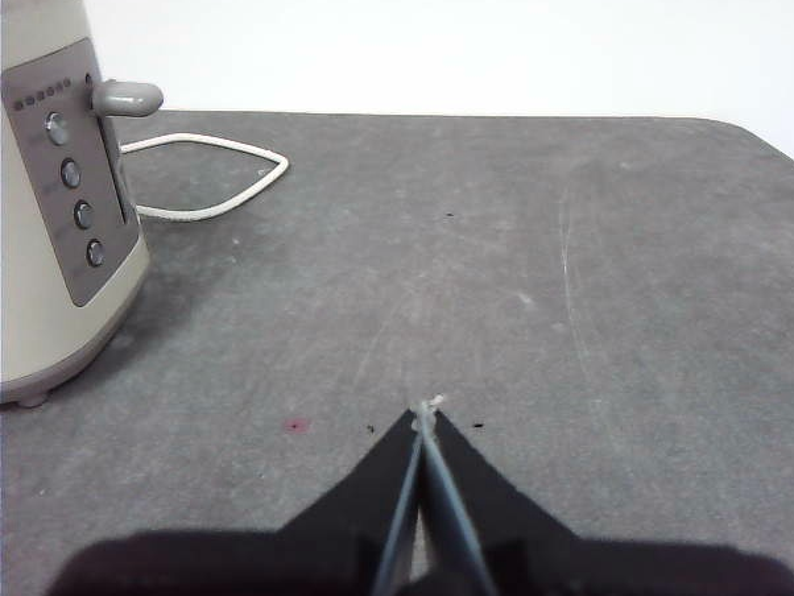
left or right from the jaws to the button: left
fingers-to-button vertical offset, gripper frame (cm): up by 5
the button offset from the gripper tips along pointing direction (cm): 16
